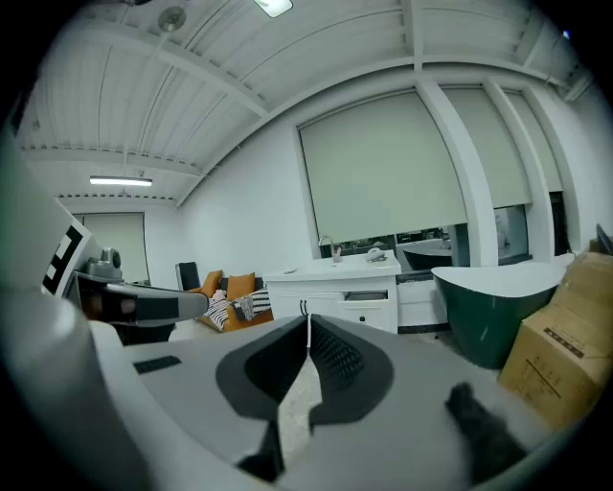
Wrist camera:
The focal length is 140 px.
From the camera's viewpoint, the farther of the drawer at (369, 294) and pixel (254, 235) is pixel (254, 235).
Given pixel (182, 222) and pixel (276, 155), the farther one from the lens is pixel (182, 222).
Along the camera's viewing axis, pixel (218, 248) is two hundred forty-five centimetres out.
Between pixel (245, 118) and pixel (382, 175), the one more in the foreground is pixel (382, 175).
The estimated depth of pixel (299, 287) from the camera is one hundred six centimetres.
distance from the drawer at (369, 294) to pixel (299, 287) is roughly fifty-one centimetres
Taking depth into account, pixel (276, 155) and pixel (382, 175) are one hundred thirty-two centimetres apart.
